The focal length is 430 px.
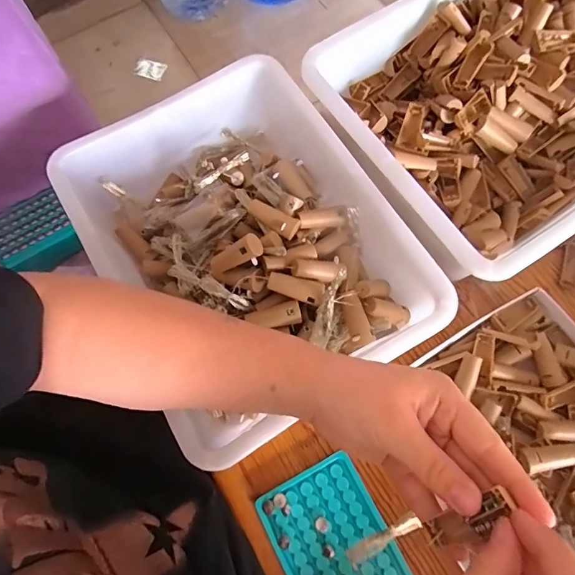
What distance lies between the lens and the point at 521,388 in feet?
1.342

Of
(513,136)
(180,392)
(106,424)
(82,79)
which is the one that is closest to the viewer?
(180,392)

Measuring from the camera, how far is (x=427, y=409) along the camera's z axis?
25.5 centimetres

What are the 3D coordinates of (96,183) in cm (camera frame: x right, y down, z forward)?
(-19.5, -10.6, 43.8)

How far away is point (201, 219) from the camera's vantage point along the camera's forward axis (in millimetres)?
433

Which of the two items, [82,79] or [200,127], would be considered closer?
[200,127]

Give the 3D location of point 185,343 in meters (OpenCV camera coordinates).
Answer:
(-0.071, 0.039, 0.303)

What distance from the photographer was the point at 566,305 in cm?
47.5

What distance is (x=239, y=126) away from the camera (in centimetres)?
49.1

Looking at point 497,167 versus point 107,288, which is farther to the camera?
point 497,167

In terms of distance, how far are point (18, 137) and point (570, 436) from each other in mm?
658

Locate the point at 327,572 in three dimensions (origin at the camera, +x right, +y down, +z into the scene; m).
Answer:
(0.034, 0.248, 0.385)

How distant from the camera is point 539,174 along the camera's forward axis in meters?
0.444

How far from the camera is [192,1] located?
1327mm

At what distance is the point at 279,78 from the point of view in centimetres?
45.7

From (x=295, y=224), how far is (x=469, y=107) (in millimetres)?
209

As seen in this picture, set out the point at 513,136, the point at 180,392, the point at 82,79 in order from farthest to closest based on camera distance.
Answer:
the point at 82,79
the point at 513,136
the point at 180,392

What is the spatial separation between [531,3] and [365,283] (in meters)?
0.343

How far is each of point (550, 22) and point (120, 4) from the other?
1360 mm

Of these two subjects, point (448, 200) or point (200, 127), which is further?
point (200, 127)

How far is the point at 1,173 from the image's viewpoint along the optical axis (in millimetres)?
523

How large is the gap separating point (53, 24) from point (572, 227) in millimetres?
1473

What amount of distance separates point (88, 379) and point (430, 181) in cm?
35.0
